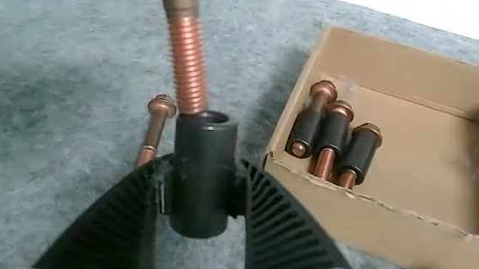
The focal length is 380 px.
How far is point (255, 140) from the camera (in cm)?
27.1
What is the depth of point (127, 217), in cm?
9.4
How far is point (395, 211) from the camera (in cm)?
18.0
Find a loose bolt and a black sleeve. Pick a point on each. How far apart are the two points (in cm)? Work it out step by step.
Loose bolt: pixel (153, 130), depth: about 25.1 cm
Black sleeve: pixel (204, 143), depth: about 10.8 cm
Gap across the image: about 4.2 cm
Depth gap = 25.1 - 10.8 = 14.3 cm
Total distance = sqrt(gap across the image^2 + depth gap^2) = sqrt(4.2^2 + 14.3^2) = 14.9 cm
